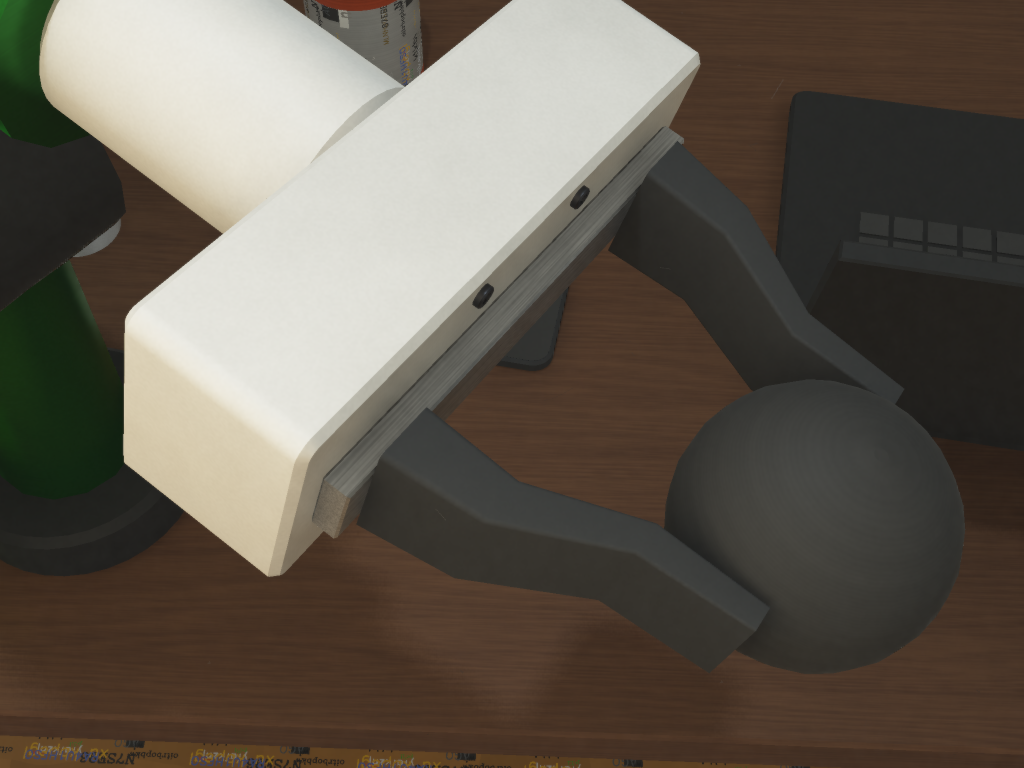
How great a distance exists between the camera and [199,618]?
0.601 m

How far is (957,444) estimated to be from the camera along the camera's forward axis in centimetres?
65.9

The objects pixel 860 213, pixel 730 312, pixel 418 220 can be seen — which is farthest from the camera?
pixel 860 213

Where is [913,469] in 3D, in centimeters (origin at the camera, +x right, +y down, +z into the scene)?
(7.2, 1.5, 22.9)

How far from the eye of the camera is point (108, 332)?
69.8 centimetres

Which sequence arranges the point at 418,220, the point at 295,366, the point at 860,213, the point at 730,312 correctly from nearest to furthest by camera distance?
the point at 295,366
the point at 418,220
the point at 730,312
the point at 860,213

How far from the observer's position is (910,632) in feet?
0.769

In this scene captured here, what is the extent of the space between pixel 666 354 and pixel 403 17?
25.2cm

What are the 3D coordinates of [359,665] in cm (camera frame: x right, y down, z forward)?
(-7.0, 12.9, 58.8)

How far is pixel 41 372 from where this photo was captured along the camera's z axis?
20.77 inches

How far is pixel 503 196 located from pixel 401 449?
0.054 metres

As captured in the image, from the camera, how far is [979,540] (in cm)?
62.7

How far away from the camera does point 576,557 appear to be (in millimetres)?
228

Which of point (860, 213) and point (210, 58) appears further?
point (860, 213)

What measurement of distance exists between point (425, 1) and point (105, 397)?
1.338 feet

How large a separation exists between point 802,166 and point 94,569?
1.483 ft

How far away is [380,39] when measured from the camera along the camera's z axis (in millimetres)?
747

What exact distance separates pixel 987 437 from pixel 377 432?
49.5cm

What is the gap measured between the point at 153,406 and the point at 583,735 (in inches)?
15.45

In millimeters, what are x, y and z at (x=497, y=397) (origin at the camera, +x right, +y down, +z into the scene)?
(-8, 7, 674)

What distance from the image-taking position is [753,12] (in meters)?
0.855

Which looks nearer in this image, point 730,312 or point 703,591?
point 703,591

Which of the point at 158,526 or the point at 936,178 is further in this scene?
the point at 936,178
